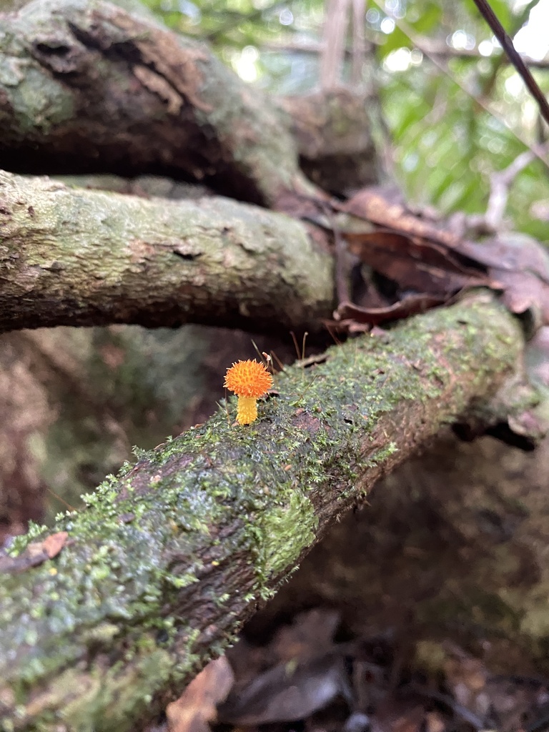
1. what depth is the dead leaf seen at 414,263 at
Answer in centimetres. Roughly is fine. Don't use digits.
Eighteen centimetres
